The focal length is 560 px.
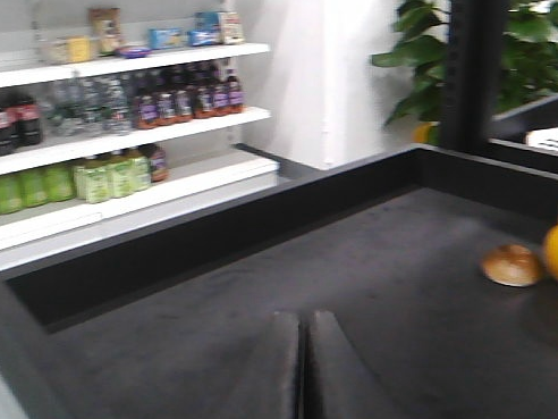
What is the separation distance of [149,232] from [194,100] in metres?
1.812

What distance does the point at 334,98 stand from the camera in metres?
2.409

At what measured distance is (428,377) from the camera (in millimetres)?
522

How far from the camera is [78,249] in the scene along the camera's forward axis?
26.36 inches

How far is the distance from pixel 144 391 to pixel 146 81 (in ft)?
6.593

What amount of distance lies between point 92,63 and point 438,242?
176.1 cm

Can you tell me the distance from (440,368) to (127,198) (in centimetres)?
192.4

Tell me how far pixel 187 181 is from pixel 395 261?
1.810 metres

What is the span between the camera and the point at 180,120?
2413 millimetres

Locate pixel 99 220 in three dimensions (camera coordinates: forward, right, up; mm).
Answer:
(2163, -678, -45)

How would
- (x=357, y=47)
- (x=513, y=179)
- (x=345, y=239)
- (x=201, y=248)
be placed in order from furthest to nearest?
(x=357, y=47), (x=513, y=179), (x=345, y=239), (x=201, y=248)

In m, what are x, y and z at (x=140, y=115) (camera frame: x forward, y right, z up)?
(2.312, -0.561, 0.380)

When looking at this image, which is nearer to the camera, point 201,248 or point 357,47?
point 201,248

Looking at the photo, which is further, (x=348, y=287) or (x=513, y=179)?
(x=513, y=179)

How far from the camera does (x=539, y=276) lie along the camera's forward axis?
0.679 metres

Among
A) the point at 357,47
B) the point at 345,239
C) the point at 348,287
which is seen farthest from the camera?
the point at 357,47

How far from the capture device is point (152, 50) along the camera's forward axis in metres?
2.407

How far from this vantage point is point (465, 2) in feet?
2.887

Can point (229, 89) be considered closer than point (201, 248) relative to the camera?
No

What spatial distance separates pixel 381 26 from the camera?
2.442 meters

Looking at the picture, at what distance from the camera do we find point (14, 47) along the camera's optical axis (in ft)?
7.037

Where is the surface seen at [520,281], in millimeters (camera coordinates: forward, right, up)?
(667, 289, -86)

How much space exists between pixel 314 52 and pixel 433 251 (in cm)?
180.2
